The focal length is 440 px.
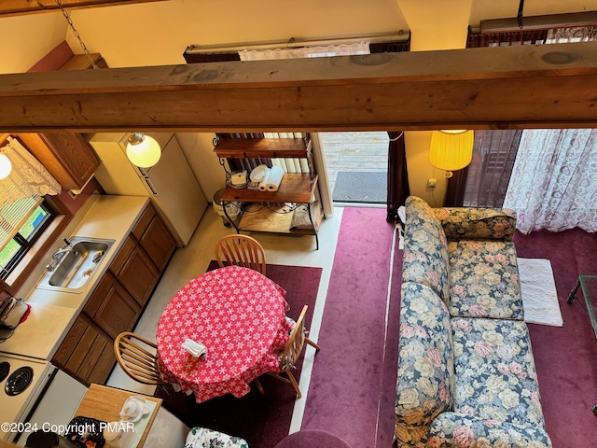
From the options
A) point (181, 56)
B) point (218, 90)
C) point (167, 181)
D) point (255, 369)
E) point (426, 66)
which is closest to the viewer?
point (426, 66)

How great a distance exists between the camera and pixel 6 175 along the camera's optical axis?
2.86 meters

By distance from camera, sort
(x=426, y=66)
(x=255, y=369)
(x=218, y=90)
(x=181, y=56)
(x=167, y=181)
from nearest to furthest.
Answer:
(x=426, y=66), (x=218, y=90), (x=255, y=369), (x=181, y=56), (x=167, y=181)

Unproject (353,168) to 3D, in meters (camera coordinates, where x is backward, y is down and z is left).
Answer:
(-5.01, -0.63, -0.62)

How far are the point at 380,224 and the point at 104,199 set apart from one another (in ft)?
8.60

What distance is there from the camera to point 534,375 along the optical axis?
2826 mm

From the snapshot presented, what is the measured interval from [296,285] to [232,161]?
4.34ft

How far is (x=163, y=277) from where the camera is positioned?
432cm

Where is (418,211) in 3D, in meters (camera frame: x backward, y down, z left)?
(-3.45, -0.10, -0.94)

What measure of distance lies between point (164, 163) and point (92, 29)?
1215 mm

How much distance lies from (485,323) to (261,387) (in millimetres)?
1695

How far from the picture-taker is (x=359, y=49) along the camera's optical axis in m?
3.00

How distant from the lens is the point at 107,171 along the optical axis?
3.91 meters

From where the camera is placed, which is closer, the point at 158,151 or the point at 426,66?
the point at 426,66

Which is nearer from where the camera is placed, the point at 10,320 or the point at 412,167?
the point at 10,320

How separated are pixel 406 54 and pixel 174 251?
11.7ft

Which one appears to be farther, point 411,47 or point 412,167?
point 412,167

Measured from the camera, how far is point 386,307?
3.76 m

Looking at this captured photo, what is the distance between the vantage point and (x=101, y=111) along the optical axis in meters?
1.84

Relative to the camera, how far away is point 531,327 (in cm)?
342

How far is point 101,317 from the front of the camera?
11.5ft

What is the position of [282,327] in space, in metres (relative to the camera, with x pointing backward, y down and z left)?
(-3.06, 0.72, 0.11)

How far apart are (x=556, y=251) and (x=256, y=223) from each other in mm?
2724
